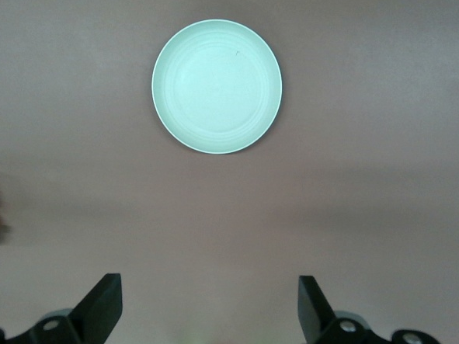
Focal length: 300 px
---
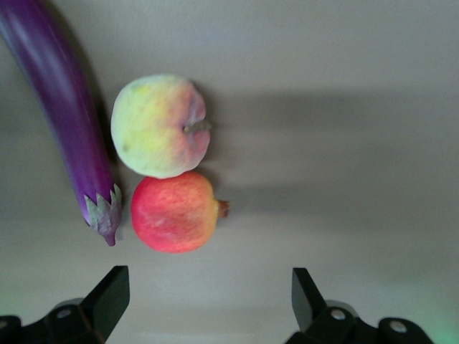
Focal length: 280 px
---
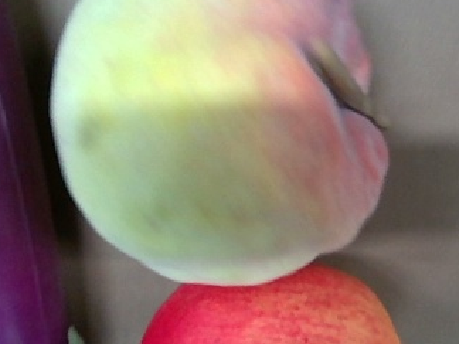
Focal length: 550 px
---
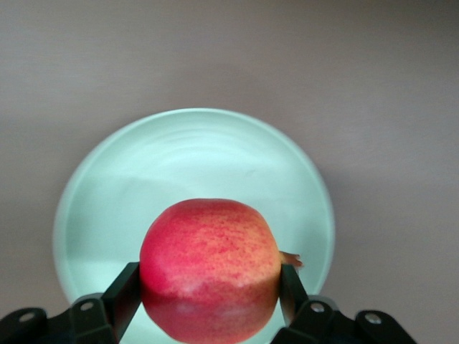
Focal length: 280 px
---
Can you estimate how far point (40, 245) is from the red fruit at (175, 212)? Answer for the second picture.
around 218 mm

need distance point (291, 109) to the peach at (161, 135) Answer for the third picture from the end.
around 123 mm

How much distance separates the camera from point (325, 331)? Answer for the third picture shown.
around 123 mm

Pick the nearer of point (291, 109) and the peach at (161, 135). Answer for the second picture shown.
the peach at (161, 135)

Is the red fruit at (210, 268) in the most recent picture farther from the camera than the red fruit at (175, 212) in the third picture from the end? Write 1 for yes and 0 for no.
0

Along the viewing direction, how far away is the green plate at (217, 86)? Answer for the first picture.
around 542 mm

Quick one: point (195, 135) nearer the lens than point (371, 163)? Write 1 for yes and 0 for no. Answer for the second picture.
1

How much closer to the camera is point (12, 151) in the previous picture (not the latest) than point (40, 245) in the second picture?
175 mm

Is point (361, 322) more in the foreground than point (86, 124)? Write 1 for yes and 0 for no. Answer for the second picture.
1

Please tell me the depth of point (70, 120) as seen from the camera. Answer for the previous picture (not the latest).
around 117 mm

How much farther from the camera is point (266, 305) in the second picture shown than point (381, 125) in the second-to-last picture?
209 mm

